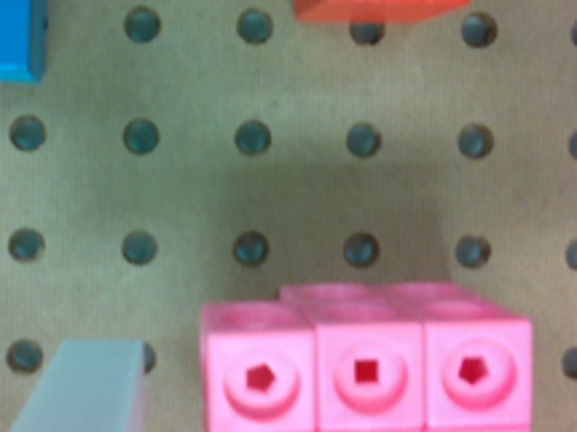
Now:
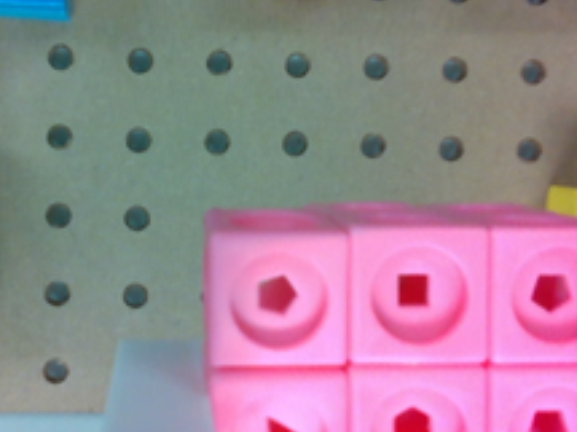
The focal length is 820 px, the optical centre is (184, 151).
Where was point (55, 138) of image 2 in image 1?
[19, 246]
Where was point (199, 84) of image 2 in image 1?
[225, 168]
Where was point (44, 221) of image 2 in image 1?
[4, 365]
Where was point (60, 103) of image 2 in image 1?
[27, 198]
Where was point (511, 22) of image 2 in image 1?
out of view
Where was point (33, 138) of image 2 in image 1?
out of view
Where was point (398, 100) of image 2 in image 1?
[506, 189]
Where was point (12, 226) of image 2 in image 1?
out of view
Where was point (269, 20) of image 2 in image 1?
[323, 77]
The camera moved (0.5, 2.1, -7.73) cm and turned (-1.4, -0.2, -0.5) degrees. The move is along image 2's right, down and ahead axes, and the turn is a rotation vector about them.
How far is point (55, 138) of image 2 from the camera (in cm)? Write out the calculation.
Same point in image 1: (19, 246)
Lens distortion: small
With the camera's turn undone = (19, 246) rotated by (1.4, 0.2, 0.5) degrees = (22, 224)
Parallax in y = 224 − 138 = 86 px
Pixels from centre = 224 − 151 = 73 px
Depth = (focal length × move down − pixels from centre × move ahead) / parallax = (820 × 2.1 − 73 × (-7.73)) / 86 = (1722 − (-564.29)) / 86 = 2286.29 / 86 = 26.6 cm
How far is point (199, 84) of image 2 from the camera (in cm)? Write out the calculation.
Same point in image 1: (225, 168)
Lens distortion: small
With the camera's turn undone = (225, 168) rotated by (1.4, 0.2, 0.5) degrees = (228, 148)
Parallax in y = 148 − 84 = 64 px
Pixels from centre = 148 − 151 = -3 px
Depth = (focal length × move down − pixels from centre × move ahead) / parallax = (820 × 2.1 − (-3) × (-7.73)) / 64 = (1722 − 23.19) / 64 = 1698.81 / 64 = 26.5 cm
